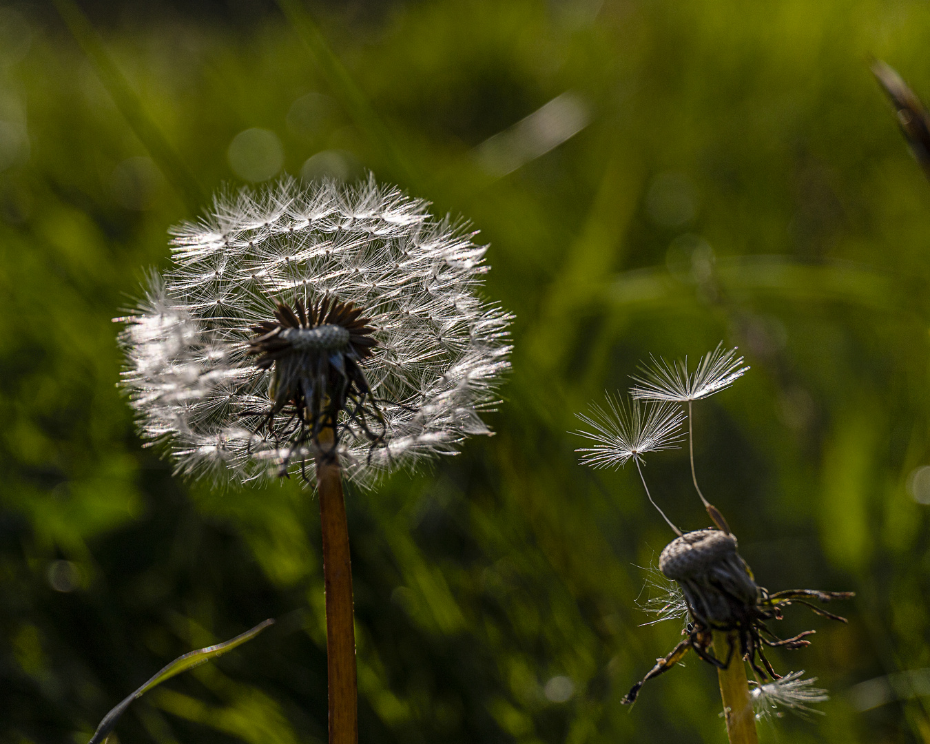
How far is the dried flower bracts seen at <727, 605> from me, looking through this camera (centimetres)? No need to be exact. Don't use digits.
Twelve centimetres

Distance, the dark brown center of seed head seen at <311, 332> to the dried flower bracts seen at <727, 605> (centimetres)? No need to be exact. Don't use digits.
Five centimetres

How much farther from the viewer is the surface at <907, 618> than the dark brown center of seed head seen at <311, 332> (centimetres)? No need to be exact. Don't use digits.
Five centimetres

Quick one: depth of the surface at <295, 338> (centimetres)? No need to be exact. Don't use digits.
Fourteen centimetres

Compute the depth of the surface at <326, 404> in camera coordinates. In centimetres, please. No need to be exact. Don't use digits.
Fifteen centimetres

